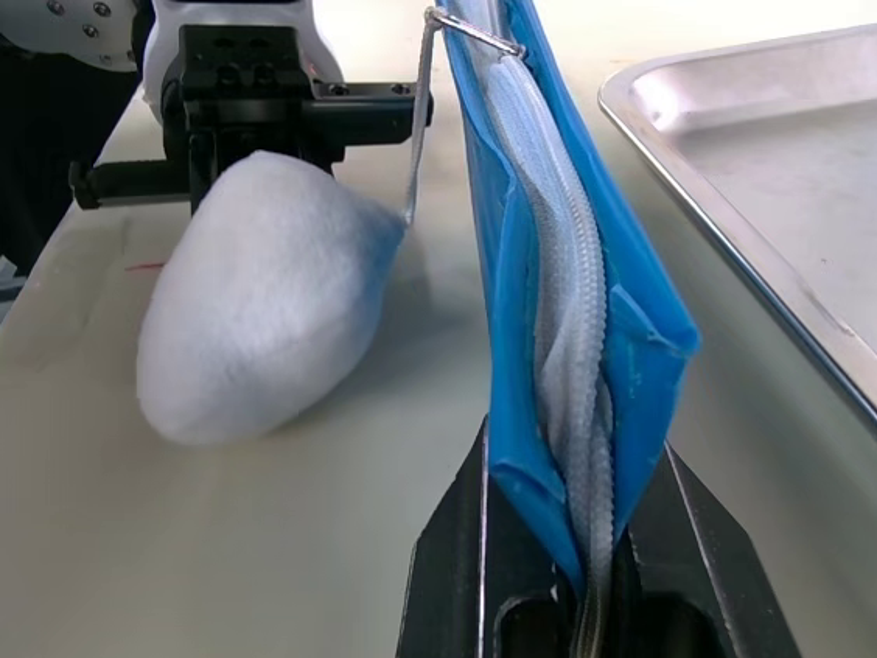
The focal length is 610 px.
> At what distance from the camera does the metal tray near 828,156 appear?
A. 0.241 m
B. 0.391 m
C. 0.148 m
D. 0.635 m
A. 0.241 m
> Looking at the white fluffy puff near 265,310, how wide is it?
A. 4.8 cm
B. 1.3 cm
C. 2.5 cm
A. 4.8 cm
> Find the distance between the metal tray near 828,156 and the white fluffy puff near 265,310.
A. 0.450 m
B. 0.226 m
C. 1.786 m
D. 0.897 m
B. 0.226 m
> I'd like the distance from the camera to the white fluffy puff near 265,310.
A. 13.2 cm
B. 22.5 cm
A. 13.2 cm
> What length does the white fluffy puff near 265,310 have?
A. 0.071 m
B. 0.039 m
A. 0.071 m
